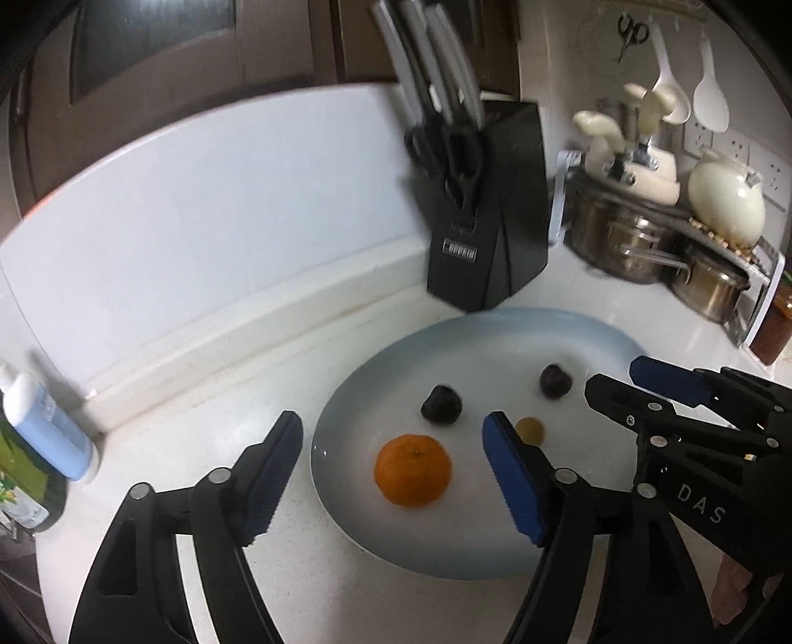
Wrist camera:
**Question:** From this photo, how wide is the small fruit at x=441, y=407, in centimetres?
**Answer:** 2.7

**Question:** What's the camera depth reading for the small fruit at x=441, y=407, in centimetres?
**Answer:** 21.1

